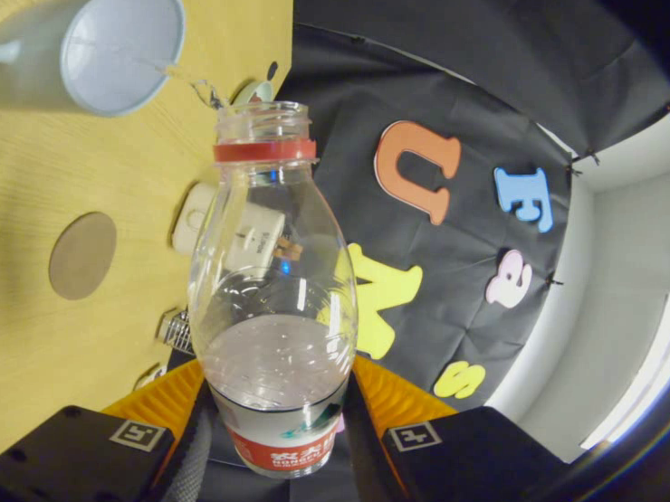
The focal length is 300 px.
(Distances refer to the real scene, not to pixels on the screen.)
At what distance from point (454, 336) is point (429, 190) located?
2.007ft

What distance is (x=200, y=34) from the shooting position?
11.14 inches

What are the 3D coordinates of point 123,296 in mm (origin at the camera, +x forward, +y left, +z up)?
(390, 339, -90)

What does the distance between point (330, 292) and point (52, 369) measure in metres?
0.424

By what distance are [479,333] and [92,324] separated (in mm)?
1231

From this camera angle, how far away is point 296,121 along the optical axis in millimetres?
86

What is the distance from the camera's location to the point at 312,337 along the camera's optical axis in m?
0.094

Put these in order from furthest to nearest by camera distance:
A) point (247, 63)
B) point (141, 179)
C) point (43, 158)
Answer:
point (247, 63) > point (141, 179) > point (43, 158)

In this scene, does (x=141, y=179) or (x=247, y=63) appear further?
(x=247, y=63)

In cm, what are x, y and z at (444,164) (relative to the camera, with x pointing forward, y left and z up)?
(96.2, -39.7, 34.2)

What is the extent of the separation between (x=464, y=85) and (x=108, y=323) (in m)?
1.398

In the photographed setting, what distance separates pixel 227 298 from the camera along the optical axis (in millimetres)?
89

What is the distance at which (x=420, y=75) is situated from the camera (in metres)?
0.889

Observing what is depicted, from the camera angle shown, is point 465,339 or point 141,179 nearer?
point 141,179

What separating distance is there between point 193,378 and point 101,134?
0.994ft

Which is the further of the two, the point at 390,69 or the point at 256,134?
the point at 390,69

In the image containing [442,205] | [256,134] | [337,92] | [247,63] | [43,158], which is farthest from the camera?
[442,205]

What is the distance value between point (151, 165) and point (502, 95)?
1.291 metres

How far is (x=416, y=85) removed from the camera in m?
0.895

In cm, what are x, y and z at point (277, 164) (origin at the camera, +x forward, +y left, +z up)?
(8.6, 1.7, 3.1)

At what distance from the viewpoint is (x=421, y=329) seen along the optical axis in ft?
3.194

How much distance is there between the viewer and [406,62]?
874mm

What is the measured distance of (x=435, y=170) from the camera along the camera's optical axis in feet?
3.125
